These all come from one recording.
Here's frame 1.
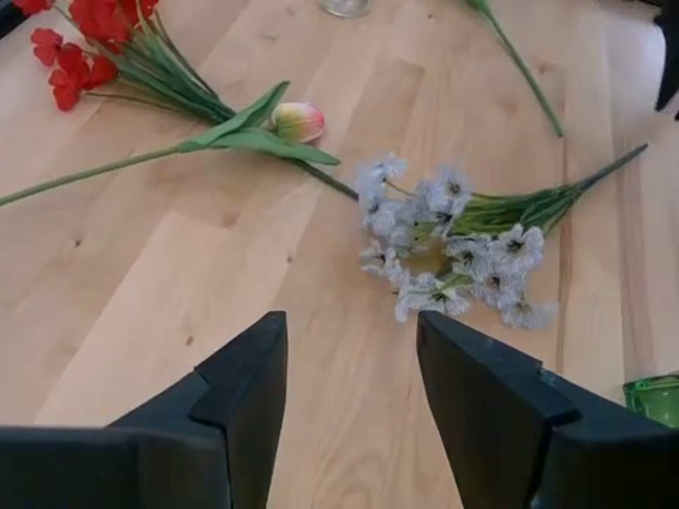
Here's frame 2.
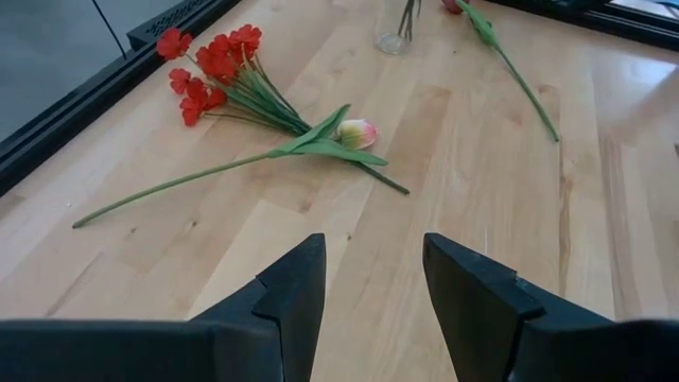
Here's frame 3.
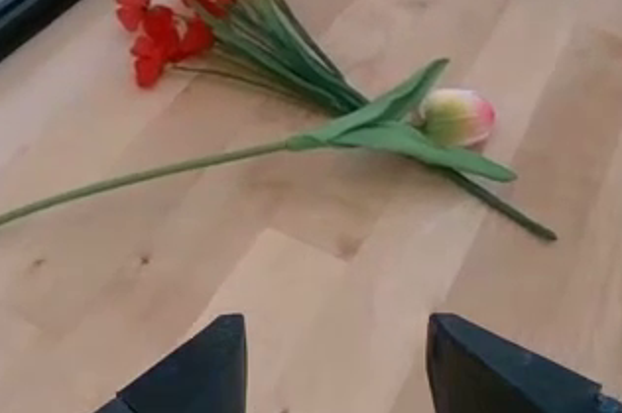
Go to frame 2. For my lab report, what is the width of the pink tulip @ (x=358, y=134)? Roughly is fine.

roughly 0.04 meters

